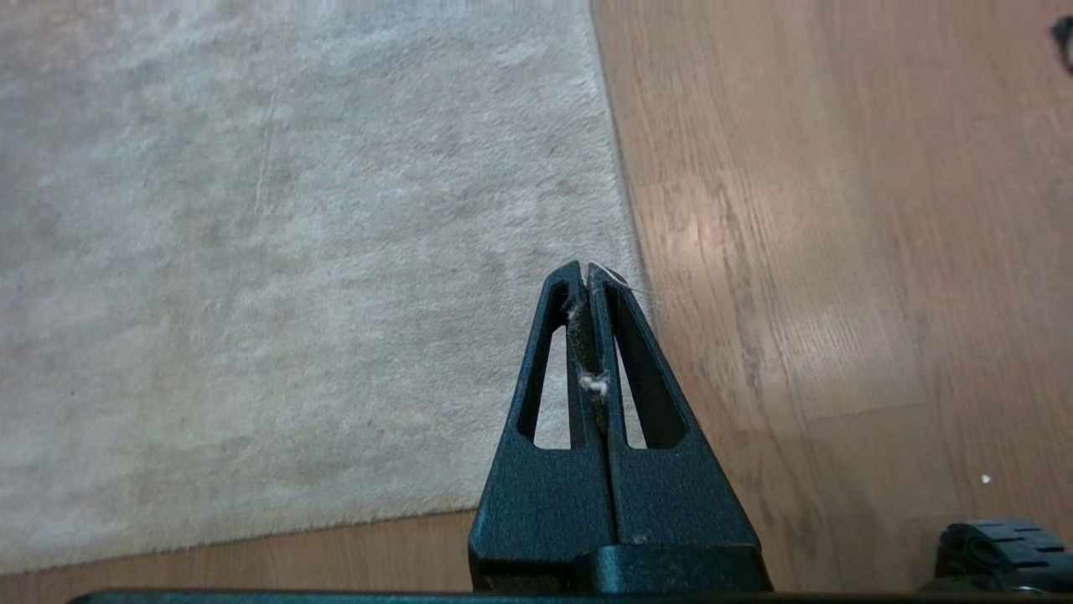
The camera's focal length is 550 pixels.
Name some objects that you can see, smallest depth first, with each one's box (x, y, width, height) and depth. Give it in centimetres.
- black plastic object: [924, 520, 149, 73]; 46.5 cm
- beige rug: [0, 3, 640, 569]; 70.2 cm

